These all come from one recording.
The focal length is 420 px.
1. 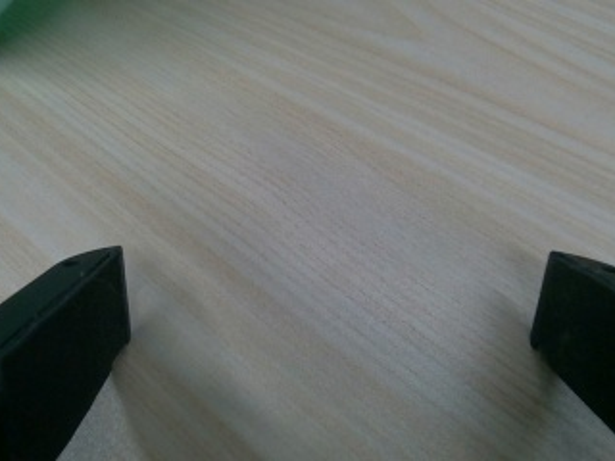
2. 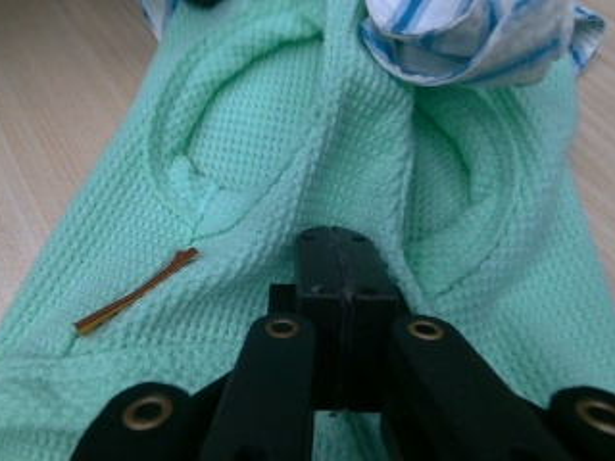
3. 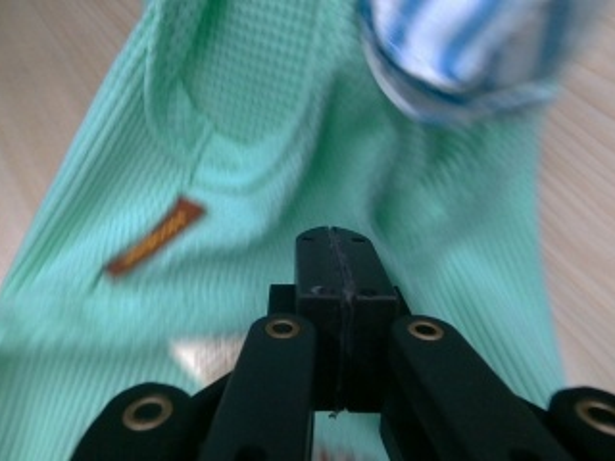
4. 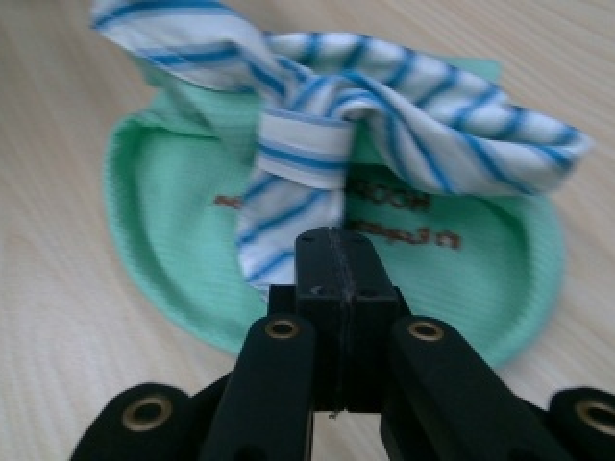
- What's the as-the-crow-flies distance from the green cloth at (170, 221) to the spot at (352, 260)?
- I get 10.8 centimeters.
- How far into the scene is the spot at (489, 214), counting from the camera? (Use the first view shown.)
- The depth is 11.4 centimeters.
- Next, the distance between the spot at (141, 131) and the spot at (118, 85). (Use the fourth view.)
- About 4.1 centimeters.
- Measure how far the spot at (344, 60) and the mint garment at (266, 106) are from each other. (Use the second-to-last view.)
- Approximately 2.8 centimeters.
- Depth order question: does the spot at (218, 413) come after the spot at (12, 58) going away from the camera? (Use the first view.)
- No
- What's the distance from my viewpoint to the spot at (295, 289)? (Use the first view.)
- I'd say 10.2 centimeters.
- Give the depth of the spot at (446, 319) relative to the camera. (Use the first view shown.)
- The spot at (446, 319) sits about 10.0 centimeters away.
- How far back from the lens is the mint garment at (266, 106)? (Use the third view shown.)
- The depth is 12.8 centimeters.
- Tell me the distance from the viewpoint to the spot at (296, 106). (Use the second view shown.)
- The spot at (296, 106) sits about 11.6 centimeters away.
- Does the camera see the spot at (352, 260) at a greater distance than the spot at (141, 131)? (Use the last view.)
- No
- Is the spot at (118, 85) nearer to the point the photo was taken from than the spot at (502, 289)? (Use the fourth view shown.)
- No
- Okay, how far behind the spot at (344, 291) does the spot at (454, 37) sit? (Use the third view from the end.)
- Roughly 2.1 centimeters.
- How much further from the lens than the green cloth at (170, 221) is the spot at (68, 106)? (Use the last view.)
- It's 3.2 centimeters farther away.
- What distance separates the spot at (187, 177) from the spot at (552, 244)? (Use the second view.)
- 9.0 centimeters
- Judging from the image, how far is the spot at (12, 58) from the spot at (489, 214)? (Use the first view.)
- That's roughly 15.8 centimeters.
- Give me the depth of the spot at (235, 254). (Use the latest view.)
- Close to 16.1 centimeters.
